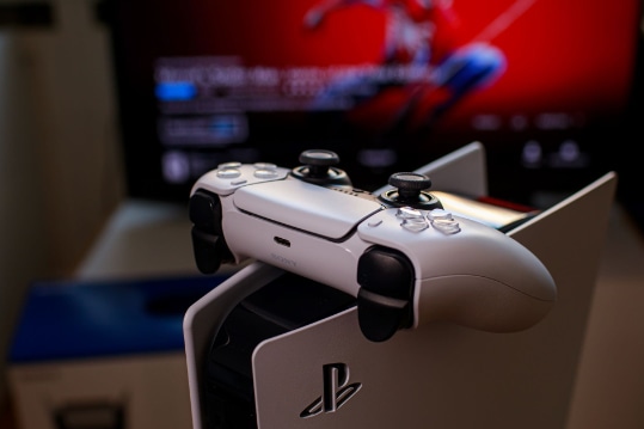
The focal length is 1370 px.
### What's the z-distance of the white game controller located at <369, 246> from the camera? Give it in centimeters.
56.8 cm

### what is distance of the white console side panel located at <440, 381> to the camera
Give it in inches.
24.9 in

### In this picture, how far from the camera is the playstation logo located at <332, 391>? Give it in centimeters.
58.5 cm

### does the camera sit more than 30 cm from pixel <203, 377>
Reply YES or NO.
YES

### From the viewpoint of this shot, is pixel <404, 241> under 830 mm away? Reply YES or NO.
YES

